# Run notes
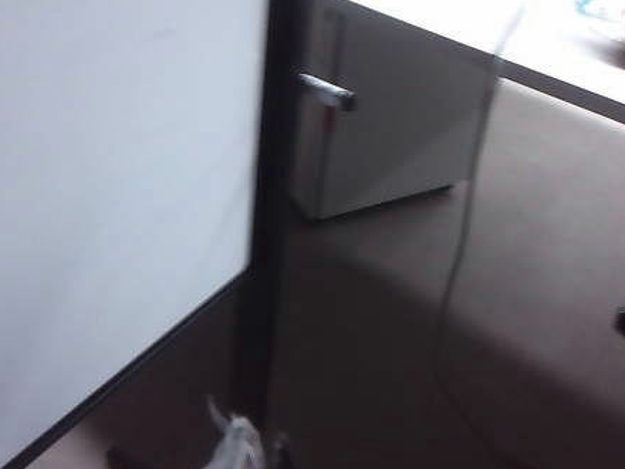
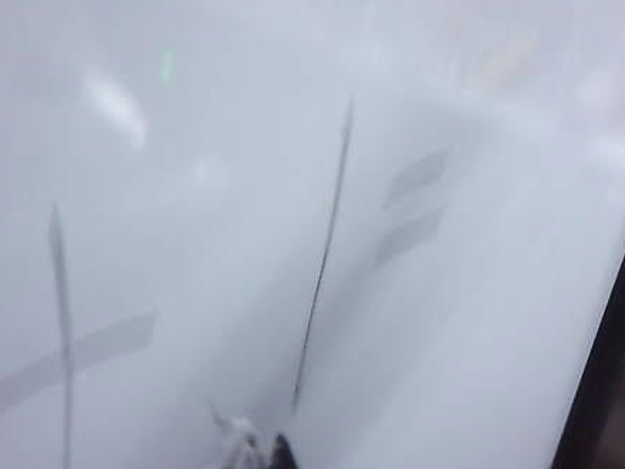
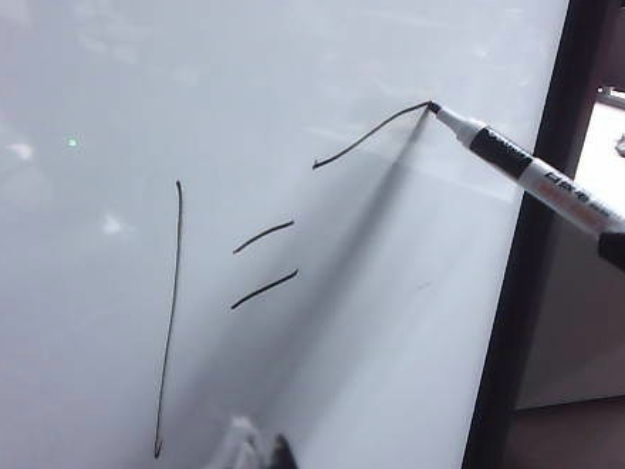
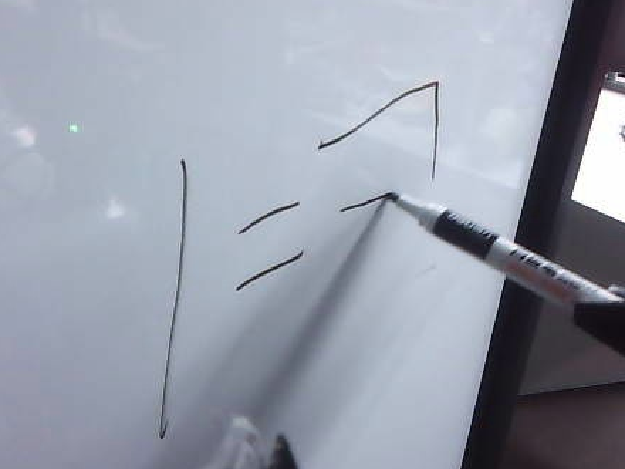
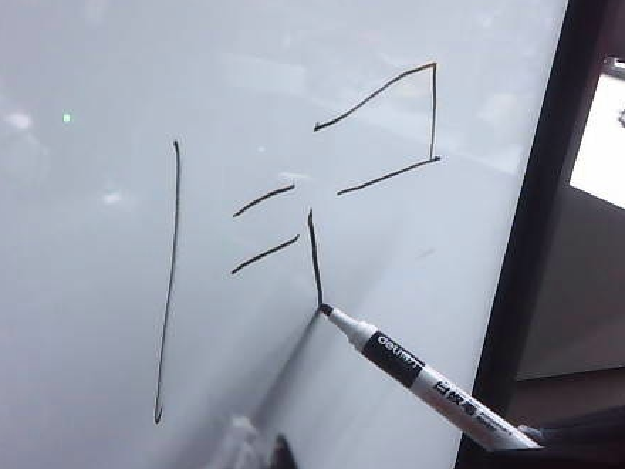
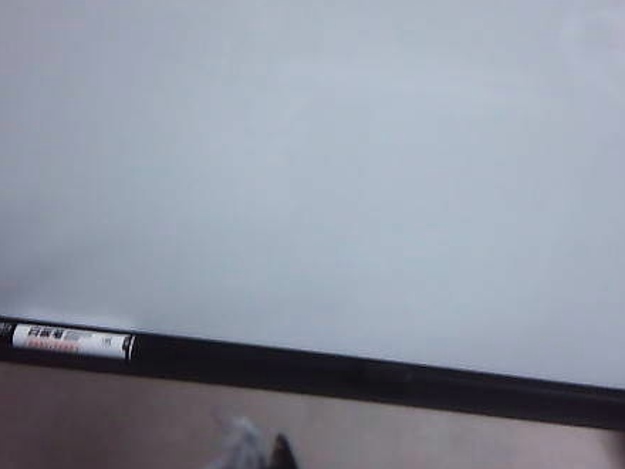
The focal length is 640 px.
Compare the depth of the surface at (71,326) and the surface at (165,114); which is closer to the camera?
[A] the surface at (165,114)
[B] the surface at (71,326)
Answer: A
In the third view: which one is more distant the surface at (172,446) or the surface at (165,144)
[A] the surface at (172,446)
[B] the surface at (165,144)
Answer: A
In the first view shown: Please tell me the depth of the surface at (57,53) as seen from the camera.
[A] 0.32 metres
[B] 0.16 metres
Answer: A
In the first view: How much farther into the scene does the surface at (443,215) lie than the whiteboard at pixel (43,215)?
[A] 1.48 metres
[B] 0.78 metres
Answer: A
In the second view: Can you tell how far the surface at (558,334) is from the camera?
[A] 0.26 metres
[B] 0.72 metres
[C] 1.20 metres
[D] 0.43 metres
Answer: D
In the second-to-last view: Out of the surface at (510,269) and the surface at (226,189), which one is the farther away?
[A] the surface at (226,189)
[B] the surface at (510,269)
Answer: B
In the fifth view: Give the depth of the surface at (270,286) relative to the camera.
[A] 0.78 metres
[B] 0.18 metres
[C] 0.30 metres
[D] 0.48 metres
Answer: C
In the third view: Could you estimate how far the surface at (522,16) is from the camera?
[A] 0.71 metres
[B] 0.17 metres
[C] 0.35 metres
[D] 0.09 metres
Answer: C
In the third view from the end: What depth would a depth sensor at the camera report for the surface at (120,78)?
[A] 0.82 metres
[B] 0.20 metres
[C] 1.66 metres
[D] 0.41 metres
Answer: B
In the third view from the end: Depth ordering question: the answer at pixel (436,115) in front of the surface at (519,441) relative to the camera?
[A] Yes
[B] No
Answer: A
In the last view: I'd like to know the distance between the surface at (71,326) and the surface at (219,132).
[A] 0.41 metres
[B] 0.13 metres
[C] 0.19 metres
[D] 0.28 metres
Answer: C
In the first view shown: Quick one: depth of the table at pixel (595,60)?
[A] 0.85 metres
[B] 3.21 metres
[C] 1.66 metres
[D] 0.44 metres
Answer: A
